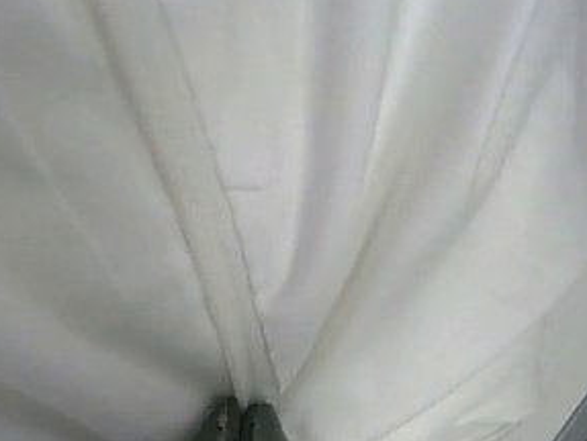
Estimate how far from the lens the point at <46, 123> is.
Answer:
~0.205 m
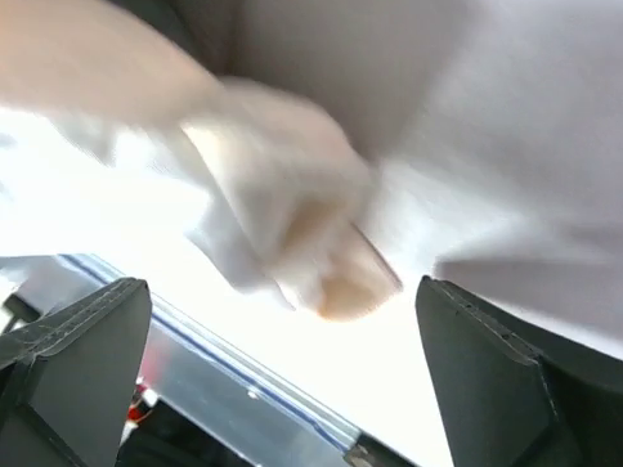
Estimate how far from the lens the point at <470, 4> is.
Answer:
~0.087 m
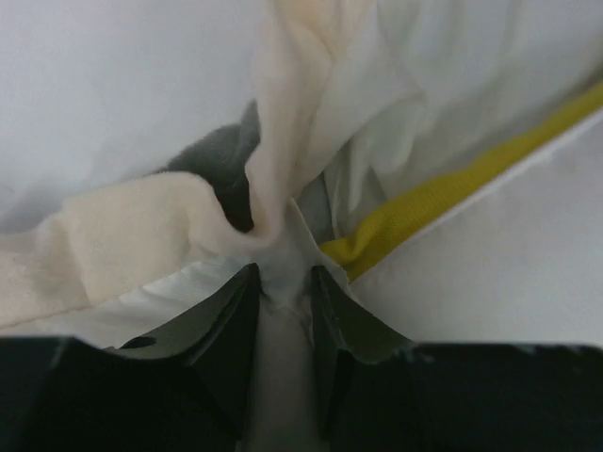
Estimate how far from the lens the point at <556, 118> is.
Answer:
~0.150 m
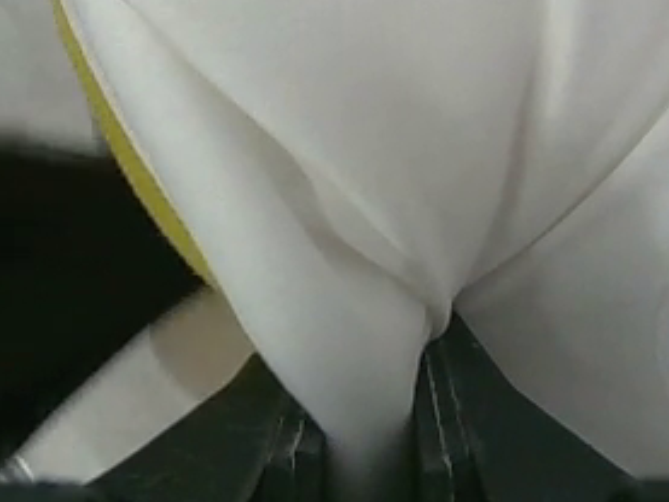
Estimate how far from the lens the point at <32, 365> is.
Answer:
~0.182 m
